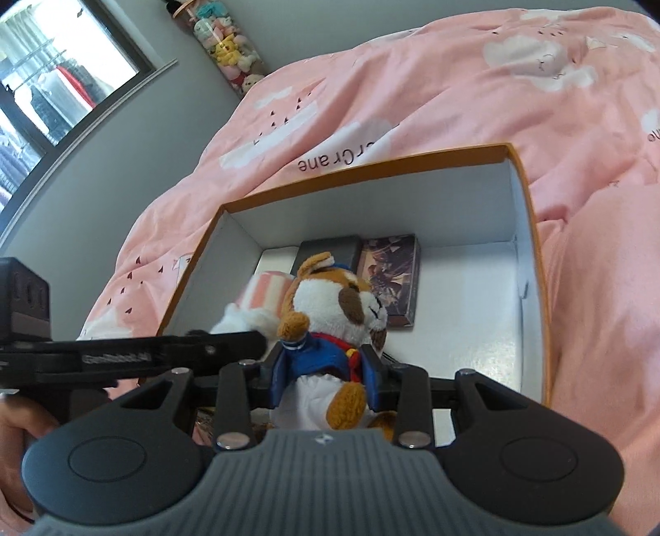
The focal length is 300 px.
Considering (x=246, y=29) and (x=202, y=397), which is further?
(x=246, y=29)

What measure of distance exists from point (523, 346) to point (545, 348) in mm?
100

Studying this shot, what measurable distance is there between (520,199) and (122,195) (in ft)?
5.163

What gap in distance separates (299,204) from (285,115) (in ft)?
1.542

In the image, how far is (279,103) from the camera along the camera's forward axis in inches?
27.56

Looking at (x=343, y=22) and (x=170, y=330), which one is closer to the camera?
(x=170, y=330)

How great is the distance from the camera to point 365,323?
137mm

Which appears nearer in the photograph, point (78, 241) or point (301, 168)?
point (301, 168)

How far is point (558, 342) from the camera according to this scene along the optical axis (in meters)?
0.149

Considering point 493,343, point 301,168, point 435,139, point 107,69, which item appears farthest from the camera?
point 107,69

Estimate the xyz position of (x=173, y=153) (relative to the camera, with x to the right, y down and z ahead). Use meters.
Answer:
(-0.828, -0.682, 1.460)

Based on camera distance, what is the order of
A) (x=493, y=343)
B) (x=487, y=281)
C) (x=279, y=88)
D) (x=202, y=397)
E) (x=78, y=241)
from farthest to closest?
(x=78, y=241) > (x=279, y=88) > (x=487, y=281) > (x=493, y=343) > (x=202, y=397)

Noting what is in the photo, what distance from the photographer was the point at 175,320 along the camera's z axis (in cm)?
27.2

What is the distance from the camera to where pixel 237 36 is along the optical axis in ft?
4.773

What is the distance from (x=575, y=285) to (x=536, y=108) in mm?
267

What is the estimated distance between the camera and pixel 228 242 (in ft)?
1.108

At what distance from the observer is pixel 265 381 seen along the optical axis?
3.68 inches

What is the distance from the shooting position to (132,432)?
5.1 centimetres

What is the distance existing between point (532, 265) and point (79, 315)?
1532 millimetres

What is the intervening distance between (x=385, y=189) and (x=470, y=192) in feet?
0.235

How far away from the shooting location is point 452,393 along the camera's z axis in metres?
0.082

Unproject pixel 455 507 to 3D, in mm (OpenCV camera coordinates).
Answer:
(21, 37, 36)

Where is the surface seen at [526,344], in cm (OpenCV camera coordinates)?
(14.0, 4.6, 17.8)
